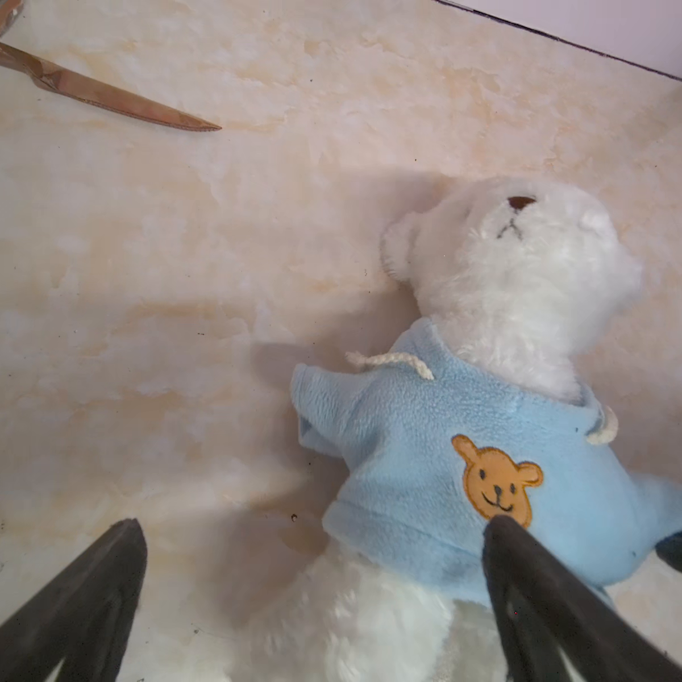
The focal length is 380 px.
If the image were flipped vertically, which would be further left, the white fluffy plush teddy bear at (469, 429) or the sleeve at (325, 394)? The sleeve
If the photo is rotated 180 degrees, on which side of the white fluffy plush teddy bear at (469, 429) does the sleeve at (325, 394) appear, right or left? Right
